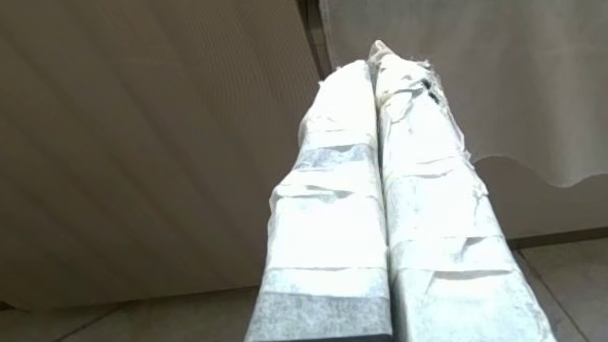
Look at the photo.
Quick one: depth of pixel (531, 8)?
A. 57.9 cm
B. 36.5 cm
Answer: B
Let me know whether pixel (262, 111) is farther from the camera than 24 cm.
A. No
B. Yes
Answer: B
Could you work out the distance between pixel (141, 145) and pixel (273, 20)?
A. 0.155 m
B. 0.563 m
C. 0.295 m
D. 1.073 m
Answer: A
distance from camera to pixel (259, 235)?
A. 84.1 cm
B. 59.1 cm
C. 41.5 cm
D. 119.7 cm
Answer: B
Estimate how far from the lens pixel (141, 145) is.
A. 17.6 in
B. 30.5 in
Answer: A
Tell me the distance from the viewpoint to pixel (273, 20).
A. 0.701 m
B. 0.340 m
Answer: B
